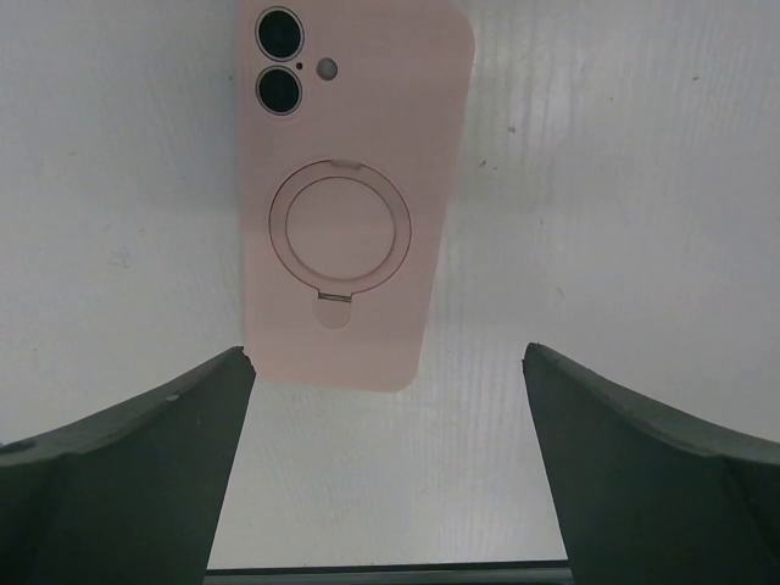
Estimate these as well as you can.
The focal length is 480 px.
How much does the wrist need to advance for the fingertips to be even with the pink phone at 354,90, in inches?
Answer: Counting only the direction the gripper points, the pink phone is ahead of the jaw tips by 3.5 inches.
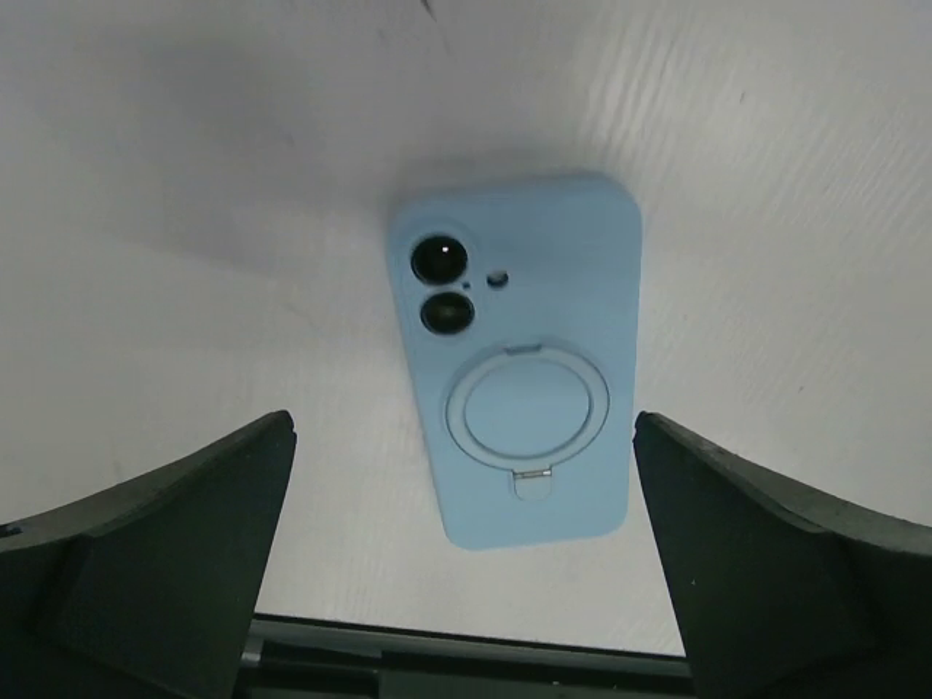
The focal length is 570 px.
How much does the wrist need to advance for the fingertips to be even with the light-blue phone case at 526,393, in inches?
Answer: Counting only the direction the gripper points, the light-blue phone case is ahead of the jaw tips by 1.2 inches.
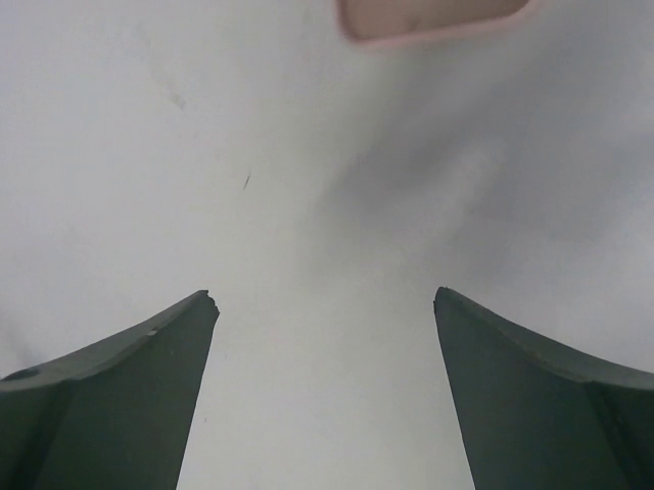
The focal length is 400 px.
How much does the wrist need to advance for the fingertips to be even with the pink case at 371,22, in inches?
Answer: Counting only the direction the gripper points, the pink case is ahead of the jaw tips by 4.0 inches.
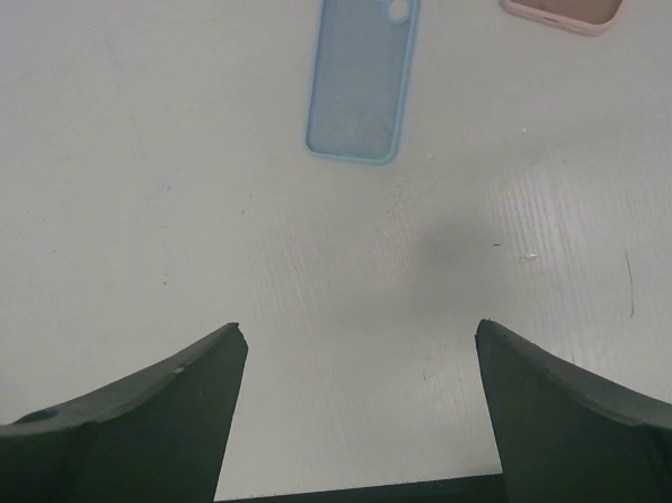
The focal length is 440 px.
How much does the wrist need to advance for the fingertips to be even with the phone at 590,17, in inches?
Answer: Counting only the direction the gripper points, the phone at 590,17 is ahead of the jaw tips by 9.5 inches.
